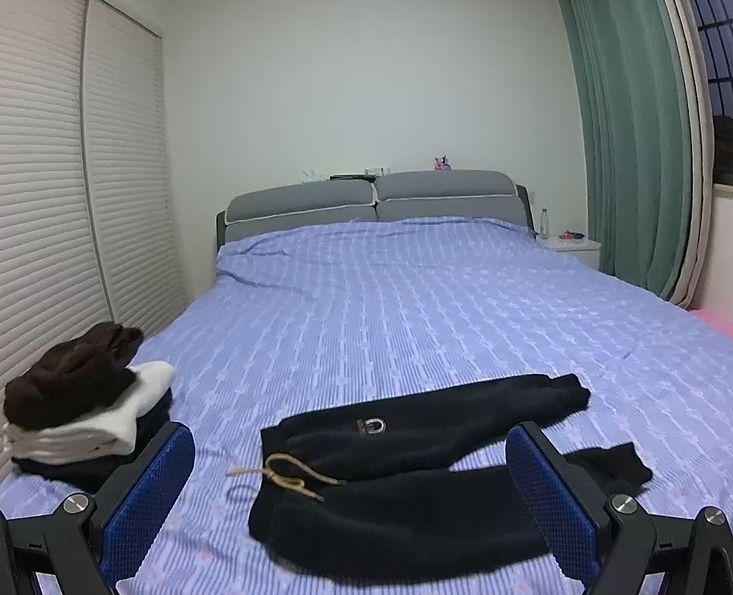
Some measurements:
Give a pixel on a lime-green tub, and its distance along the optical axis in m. I don't see any lime-green tub in this image.
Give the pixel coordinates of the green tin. This image doesn't seem to have a green tin in it.
